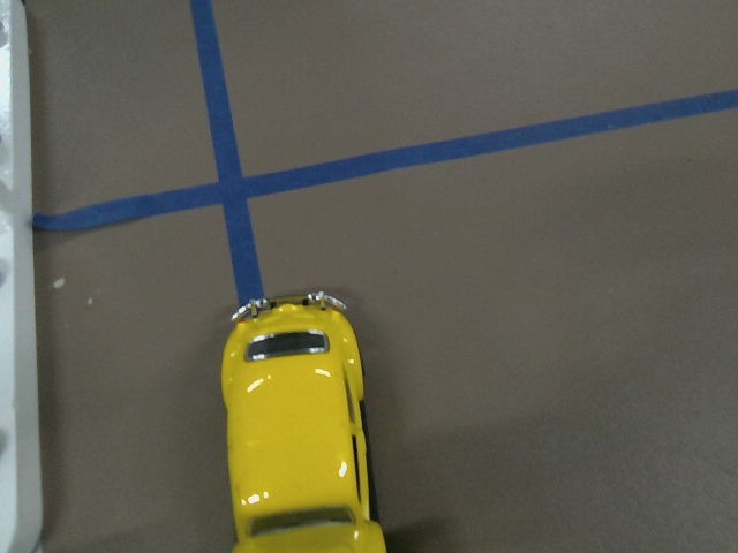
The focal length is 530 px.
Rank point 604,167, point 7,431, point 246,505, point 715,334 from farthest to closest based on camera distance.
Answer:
1. point 604,167
2. point 715,334
3. point 7,431
4. point 246,505

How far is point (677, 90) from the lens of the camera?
0.250 m

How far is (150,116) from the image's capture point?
0.783 feet

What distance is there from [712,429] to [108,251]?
0.794 ft

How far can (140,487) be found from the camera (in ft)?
0.602

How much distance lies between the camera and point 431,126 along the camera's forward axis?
0.787 feet

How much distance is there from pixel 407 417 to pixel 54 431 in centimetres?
12.7

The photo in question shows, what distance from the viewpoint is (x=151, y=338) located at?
20.2 centimetres

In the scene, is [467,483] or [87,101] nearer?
[467,483]

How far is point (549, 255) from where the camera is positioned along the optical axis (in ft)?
0.717

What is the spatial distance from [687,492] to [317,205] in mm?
176

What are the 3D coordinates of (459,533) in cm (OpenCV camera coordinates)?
(3.1, 8.8, 18.1)

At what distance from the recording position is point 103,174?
0.227m

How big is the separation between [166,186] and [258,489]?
134 mm

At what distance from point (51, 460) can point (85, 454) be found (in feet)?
0.040

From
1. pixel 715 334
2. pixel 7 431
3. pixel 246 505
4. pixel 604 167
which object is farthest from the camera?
pixel 604 167

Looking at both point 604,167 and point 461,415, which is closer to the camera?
point 461,415

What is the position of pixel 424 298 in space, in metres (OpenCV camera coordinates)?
(0.022, 0.010, 0.211)

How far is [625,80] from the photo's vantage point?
25.2cm

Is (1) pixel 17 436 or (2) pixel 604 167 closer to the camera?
(1) pixel 17 436

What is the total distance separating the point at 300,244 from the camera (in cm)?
21.8

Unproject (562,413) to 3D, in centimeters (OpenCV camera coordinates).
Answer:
(7.1, 5.1, 19.6)

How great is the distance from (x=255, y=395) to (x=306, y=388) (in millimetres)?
16
